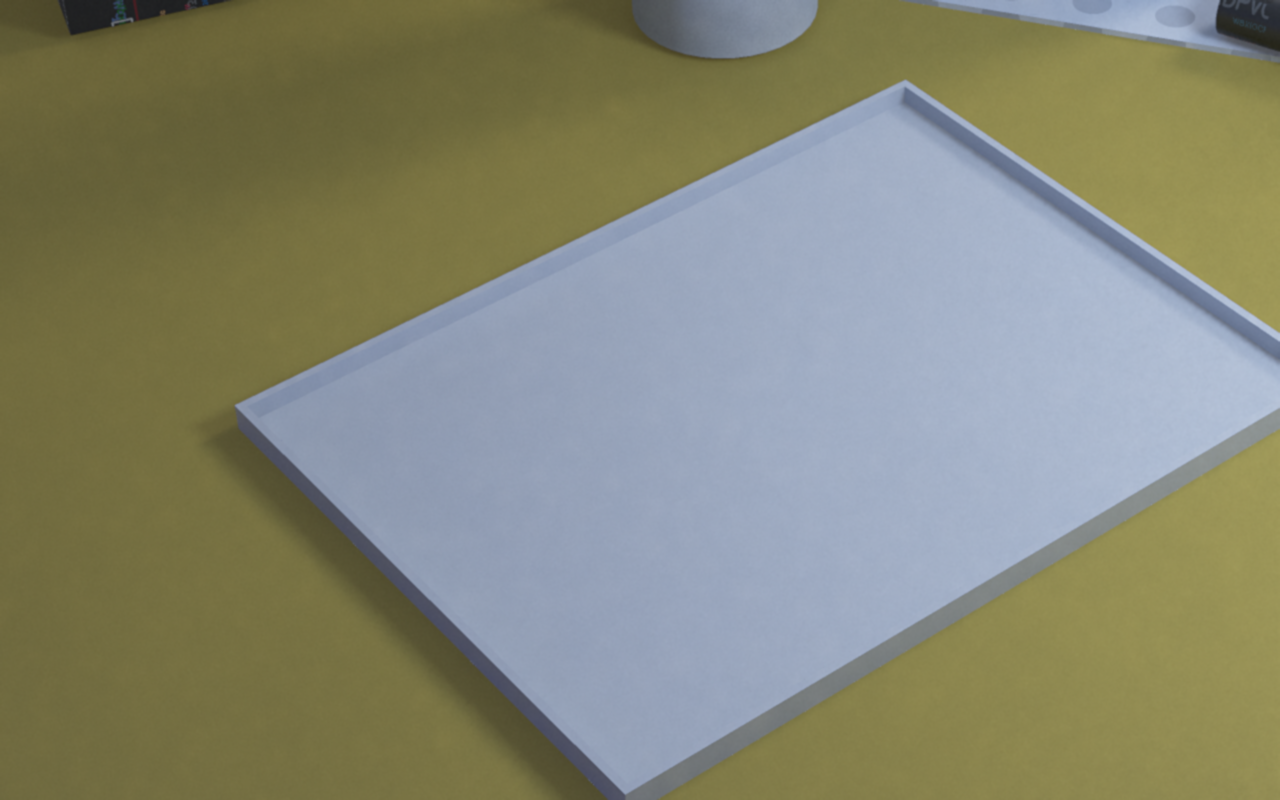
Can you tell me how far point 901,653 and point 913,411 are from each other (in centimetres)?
11.3

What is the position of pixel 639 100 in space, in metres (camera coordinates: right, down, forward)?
(0.000, -0.118, 1.161)

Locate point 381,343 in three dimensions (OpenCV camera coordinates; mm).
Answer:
(-91, -20, 1040)

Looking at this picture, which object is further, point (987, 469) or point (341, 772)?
point (987, 469)

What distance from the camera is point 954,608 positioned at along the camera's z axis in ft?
3.069

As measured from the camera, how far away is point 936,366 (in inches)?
40.53

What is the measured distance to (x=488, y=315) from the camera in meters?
1.059

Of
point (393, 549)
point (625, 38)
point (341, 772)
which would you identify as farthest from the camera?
point (625, 38)

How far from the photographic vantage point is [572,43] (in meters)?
1.193

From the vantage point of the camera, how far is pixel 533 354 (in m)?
1.042

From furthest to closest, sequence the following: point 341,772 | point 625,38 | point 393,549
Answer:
point 625,38, point 393,549, point 341,772

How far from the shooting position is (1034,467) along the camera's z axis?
98.9 centimetres

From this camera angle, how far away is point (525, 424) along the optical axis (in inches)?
39.93

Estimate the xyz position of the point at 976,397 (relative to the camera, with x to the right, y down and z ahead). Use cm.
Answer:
(11.6, -0.1, 101.6)

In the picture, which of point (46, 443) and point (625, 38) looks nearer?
point (46, 443)

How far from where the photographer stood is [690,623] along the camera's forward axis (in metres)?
0.939

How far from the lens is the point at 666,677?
922 millimetres

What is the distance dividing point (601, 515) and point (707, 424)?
5.7 centimetres

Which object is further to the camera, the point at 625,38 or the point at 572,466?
the point at 625,38

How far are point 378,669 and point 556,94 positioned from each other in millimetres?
316

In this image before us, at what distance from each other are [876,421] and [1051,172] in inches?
6.36

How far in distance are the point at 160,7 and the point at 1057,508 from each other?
0.456 meters

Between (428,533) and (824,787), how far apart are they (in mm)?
169
